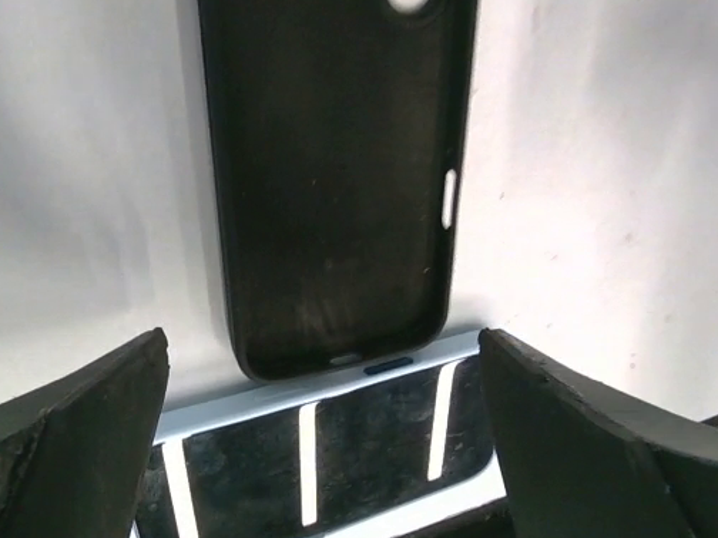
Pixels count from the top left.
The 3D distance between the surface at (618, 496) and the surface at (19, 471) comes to 3.4 in.
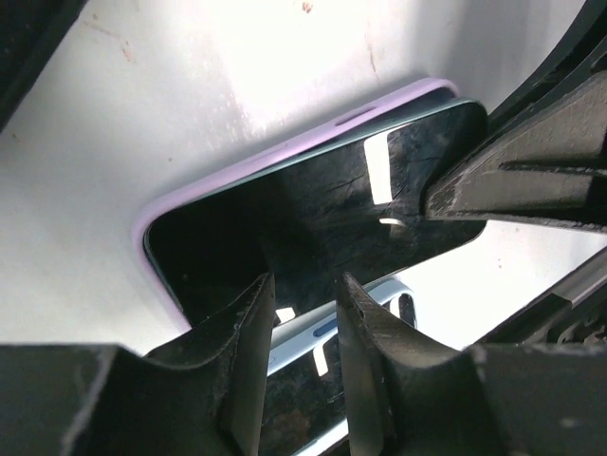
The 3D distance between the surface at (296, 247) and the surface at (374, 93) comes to 3.0 in.
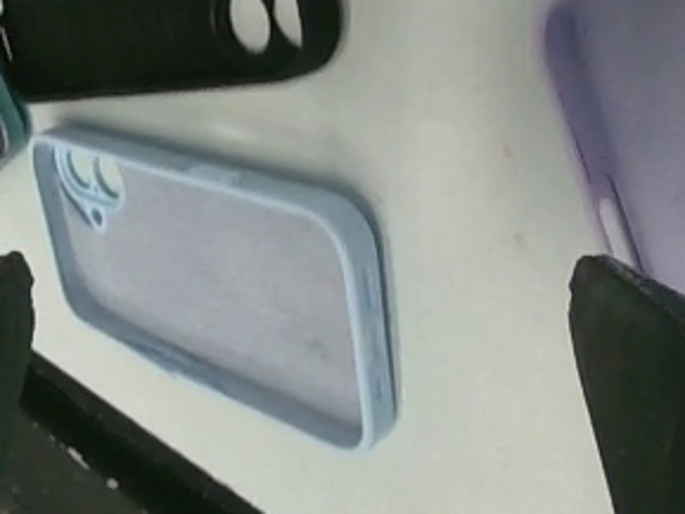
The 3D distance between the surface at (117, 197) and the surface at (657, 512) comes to 9.0 in.
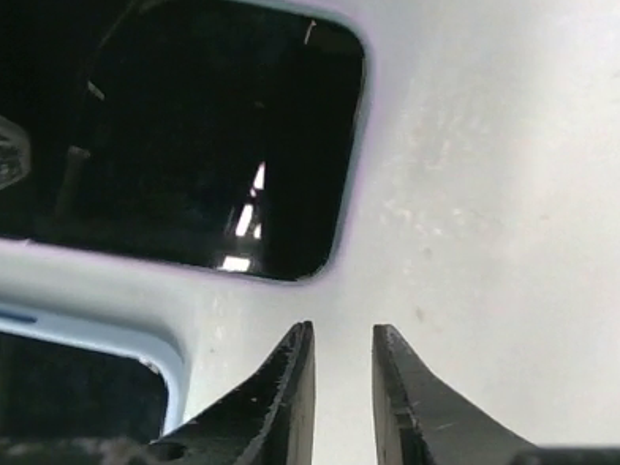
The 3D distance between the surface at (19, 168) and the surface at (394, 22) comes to 3.9 in.
